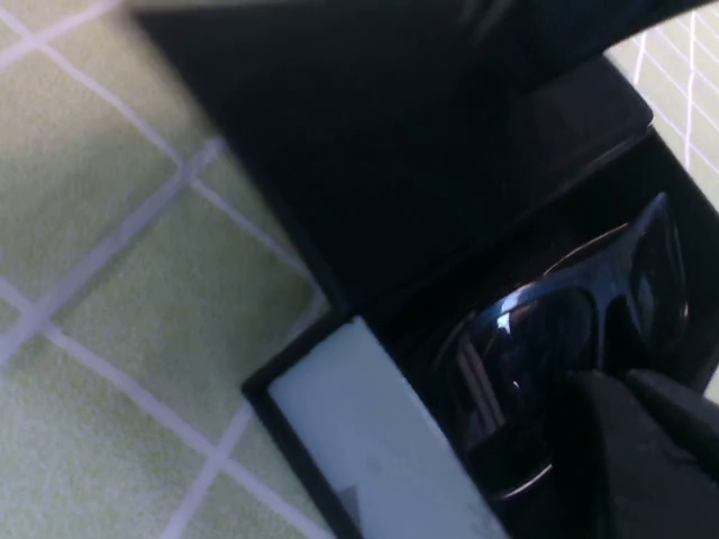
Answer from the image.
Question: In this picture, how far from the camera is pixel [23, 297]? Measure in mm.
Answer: 114 mm

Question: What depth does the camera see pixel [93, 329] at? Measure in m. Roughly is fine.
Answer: 0.12 m

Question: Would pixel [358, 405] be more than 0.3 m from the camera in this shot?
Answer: No

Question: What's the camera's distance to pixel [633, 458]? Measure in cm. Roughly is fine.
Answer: 7 cm

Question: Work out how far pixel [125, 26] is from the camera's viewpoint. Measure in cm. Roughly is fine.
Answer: 16 cm

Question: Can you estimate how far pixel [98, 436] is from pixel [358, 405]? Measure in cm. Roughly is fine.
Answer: 4 cm

